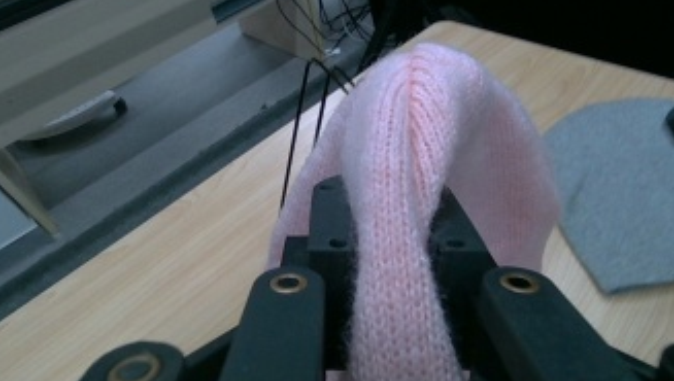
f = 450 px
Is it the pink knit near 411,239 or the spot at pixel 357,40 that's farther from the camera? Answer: spot at pixel 357,40
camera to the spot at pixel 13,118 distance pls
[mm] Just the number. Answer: 1192
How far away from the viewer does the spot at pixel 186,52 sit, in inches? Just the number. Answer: 81.6
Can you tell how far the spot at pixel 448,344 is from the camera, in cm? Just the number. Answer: 7.6
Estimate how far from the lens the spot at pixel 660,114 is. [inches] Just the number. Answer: 19.3
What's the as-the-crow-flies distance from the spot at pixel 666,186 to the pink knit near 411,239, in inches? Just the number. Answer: 18.0
